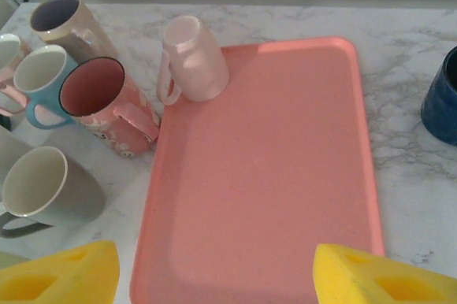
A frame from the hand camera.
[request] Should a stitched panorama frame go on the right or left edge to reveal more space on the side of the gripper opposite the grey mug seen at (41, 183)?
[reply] right
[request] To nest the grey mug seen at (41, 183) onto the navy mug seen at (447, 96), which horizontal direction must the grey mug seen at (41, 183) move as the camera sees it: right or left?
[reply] right
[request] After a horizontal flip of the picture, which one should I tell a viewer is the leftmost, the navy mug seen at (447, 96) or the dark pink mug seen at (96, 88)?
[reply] the navy mug
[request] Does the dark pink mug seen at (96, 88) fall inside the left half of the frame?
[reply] yes
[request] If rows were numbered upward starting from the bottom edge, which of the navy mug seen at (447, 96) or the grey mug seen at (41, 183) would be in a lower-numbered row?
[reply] the grey mug
